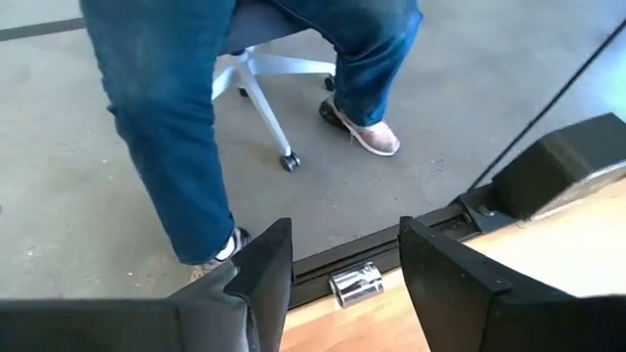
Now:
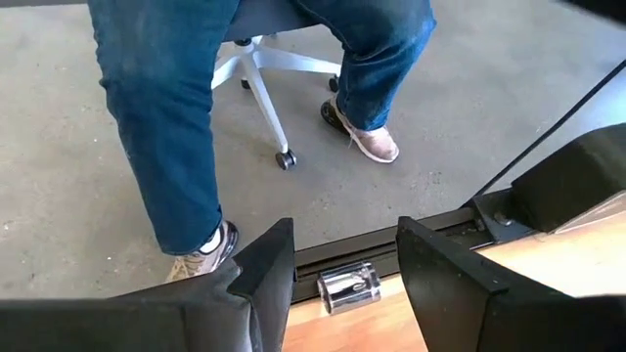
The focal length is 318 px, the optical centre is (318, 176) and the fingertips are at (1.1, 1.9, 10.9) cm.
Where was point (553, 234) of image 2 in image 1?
[530, 220]
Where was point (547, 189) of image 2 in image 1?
[520, 183]
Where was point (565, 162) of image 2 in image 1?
[533, 159]
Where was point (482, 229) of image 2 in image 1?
[470, 221]
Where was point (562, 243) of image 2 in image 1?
[540, 228]
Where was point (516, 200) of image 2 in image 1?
[497, 194]
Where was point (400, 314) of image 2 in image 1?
[401, 301]
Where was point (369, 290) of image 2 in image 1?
[373, 285]
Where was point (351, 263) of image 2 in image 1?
[357, 263]
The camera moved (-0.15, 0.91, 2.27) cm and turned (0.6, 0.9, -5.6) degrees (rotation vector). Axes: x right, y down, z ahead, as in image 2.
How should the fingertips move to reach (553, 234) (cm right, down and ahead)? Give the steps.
Match in image 1: (530, 220)
Lens distortion: small
Corrected for the turn = (530, 220) rotated by (-0.6, -0.9, 5.6) degrees = (518, 243)
Shift in x = 518 - 553 = -35 px
Pixels from centre = 518 - 318 = 200 px
Depth = (focal length × move right - pixels from centre × move ahead) / shift = (318 × (-0.15) - 200 × 2.27) / (-35) = (-47.7 - 454) / (-35) = -501.7 / (-35) = 14.3 cm
Right of the camera = (x - centre x) × depth / focal length = (553 - 318) × 14.3 / 318 = 10.6 cm
Down from the camera = (y - centre y) × depth / focal length = (234 - 176) × 14.3 / 318 = 2.6 cm
From the fingertips = (right, down, depth) - fingertips = (10.6, 2.6, 14.3) - (1.1, 1.9, 10.9) = (9.5, 0.7, 3.4) cm
If I closed now, would that point be between the fingertips? no
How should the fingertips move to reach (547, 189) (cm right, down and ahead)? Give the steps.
Match in image 1: (520, 183)
Lens distortion: small
Corrected for the turn = (520, 183) rotated by (-0.6, -0.9, 5.6) degrees = (511, 206)
Shift in x = 511 - 547 = -36 px
Pixels from centre = 511 - 318 = 193 px
Depth = (focal length × move right - pixels from centre × move ahead) / shift = (318 × (-0.15) - 193 × 2.27) / (-36) = (-47.7 - 438.11) / (-36) = -485.81 / (-36) = 13.5 cm
Right of the camera = (x - centre x) × depth / focal length = (547 - 318) × 13.5 / 318 = 9.7 cm
Down from the camera = (y - centre y) × depth / focal length = (189 - 176) × 13.5 / 318 = 0.6 cm
From the fingertips = (right, down, depth) - fingertips = (9.7, 0.6, 13.5) - (1.1, 1.9, 10.9) = (8.6, -1.3, 2.6) cm
If I closed now, would that point be between the fingertips? no
